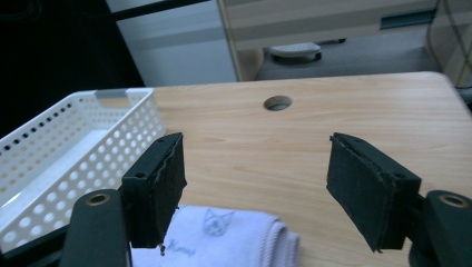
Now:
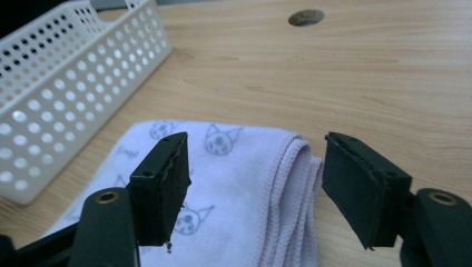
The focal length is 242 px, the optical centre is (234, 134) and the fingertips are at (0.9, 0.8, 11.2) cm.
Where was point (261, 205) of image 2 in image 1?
out of view
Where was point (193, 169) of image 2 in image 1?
[195, 249]
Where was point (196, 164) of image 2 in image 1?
[197, 245]
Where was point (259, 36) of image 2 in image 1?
[240, 119]
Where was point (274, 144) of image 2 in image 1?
[259, 226]
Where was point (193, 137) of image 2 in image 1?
[194, 221]
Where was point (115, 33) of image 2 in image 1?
[120, 126]
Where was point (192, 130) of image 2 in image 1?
[191, 215]
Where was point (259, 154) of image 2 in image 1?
[249, 235]
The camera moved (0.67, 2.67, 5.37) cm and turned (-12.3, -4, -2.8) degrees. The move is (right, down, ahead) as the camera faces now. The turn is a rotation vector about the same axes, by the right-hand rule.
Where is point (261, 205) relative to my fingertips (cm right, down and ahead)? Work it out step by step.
Match in image 1: out of view, so can't triangulate
Depth by eye ≈ 14.0 cm
Right of the camera = (x − centre x) × depth / focal length = (261 − 234) × 14.0 / 242 = 1.6 cm
Down from the camera = (y − centre y) × depth / focal length = (205 − 134) × 14.0 / 242 = 4.1 cm
Offset = (right, down, depth) − fingertips = (1.6, 4.1, 14.0) − (0.9, 0.8, 11.2) = (0.7, 3.3, 2.8) cm
Between the fingers? no
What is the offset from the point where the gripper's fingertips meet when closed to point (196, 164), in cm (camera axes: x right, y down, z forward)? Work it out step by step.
Match in image 1: (197, 245)
Lens distortion: small
Corrected for the turn = (197, 245) rotated by (12.3, 4, 2.8) degrees = (212, 185)
Disparity in y = 185 − 164 = 21 px
Pixels from centre = 185 − 134 = 51 px
Depth = (focal length × move down − pixels from centre × move ahead) / disparity = (242 × 2.67 − 51 × 5.37) / 21 = (646.14 − 273.87) / 21 = 372.27 / 21 = 17.7 cm
Right of the camera = (x − centre x) × depth / focal length = (196 − 234) × 17.7 / 242 = -2.8 cm
Down from the camera = (y − centre y) × depth / focal length = (164 − 134) × 17.7 / 242 = 2.2 cm
Offset = (right, down, depth) − fingertips = (-2.8, 2.2, 17.7) − (0.9, 0.8, 11.2) = (-3.7, 1.4, 6.5) cm
Between the fingers? no
